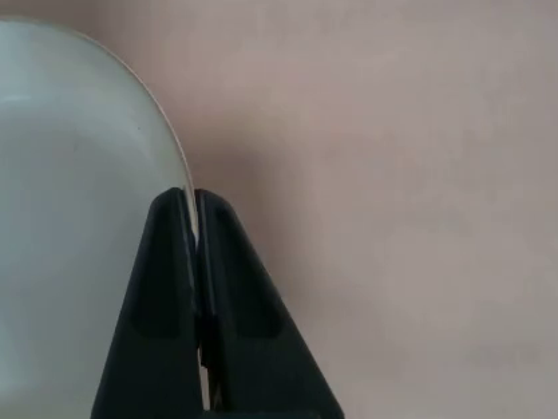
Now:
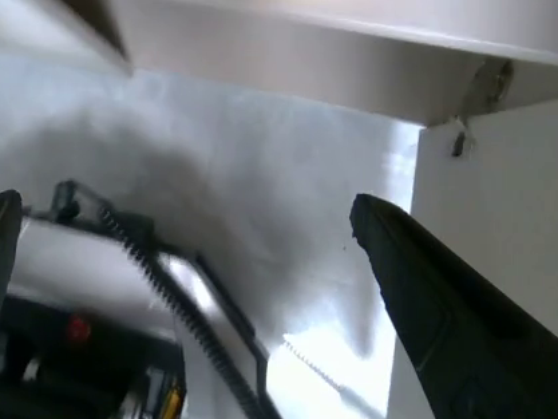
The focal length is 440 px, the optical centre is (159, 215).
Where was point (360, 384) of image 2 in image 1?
out of view
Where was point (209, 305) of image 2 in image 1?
out of view
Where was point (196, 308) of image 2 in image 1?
out of view
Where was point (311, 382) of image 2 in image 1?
out of view
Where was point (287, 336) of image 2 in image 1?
out of view
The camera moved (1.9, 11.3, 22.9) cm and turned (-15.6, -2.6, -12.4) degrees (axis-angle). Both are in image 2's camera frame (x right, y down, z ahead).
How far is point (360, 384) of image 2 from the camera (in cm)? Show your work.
In image 1: out of view, so can't triangulate
Depth: about 73.4 cm
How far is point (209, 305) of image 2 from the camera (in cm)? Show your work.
In image 1: out of view, so can't triangulate
Depth: about 50.1 cm
